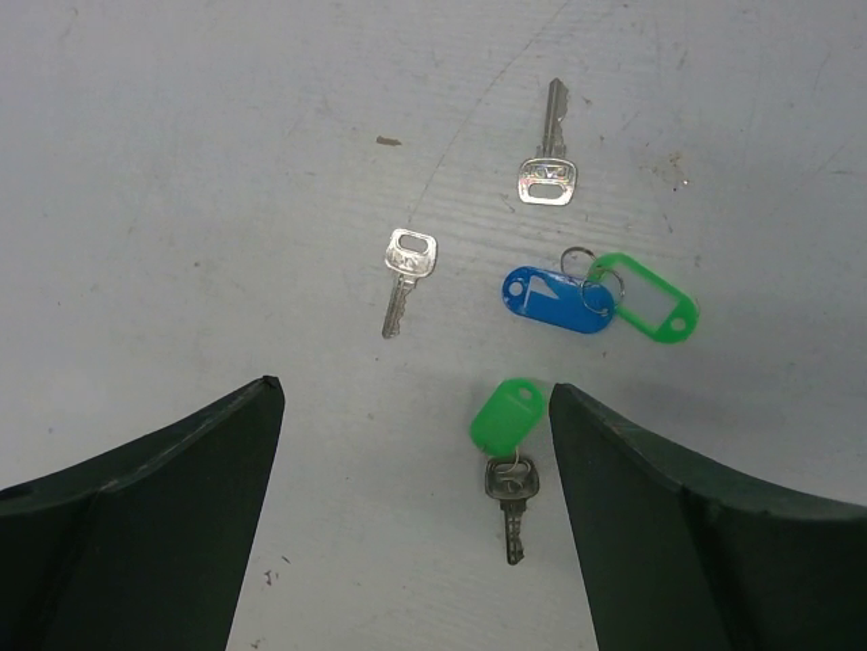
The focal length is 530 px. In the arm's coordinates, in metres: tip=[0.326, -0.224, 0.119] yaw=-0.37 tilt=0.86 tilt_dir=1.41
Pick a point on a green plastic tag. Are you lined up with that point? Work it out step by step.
Green plastic tag: pixel (682, 319)
Where the gripper would land if it went straight down: (475, 358)
Error right in the image ≈ 0.088 m
Error up in the image ≈ 0.020 m
Image right, in the arm's axes = (cos(yaw), sin(yaw)) = (cos(-0.37), sin(-0.37)) = (0.932, -0.362)
Image up, in the arm's axes = (-sin(yaw), cos(yaw)) = (0.362, 0.932)
Move = error right × image right + error up × image up = 0.088 × (0.932, -0.362) + 0.020 × (0.362, 0.932) = (0.089, -0.013) m
New position = tip + move = (0.326, -0.224) + (0.089, -0.013) = (0.415, -0.237) m
Distance to move = √(0.089² + (-0.013)²) = 0.090 m
Lined up (within 0.02 m)? 0.090 ≥ 0.02, so no
